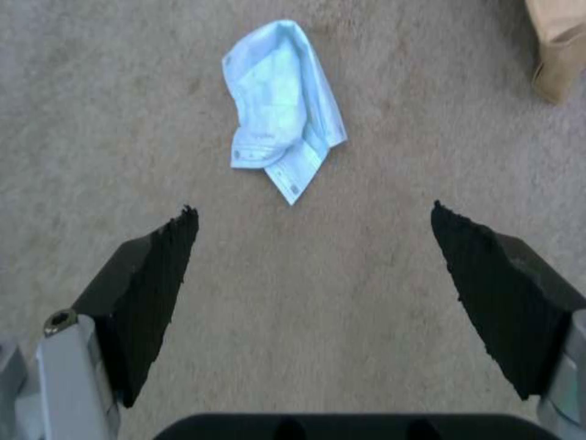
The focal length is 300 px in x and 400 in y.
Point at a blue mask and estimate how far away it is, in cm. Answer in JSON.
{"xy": [281, 111], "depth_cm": 27.4}
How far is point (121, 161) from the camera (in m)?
0.291
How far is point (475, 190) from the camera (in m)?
0.283
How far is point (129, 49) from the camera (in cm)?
30.3
